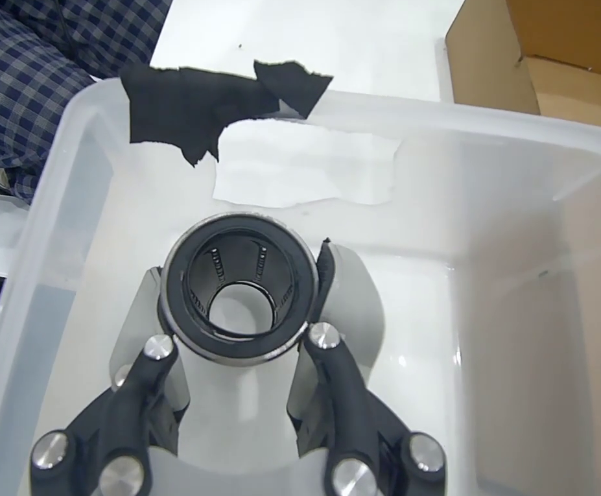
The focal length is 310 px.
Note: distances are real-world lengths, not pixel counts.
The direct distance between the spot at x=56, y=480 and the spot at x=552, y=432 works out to 165 mm.
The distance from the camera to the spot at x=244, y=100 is 102 mm.
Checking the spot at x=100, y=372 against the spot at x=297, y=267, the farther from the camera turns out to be the spot at x=100, y=372.
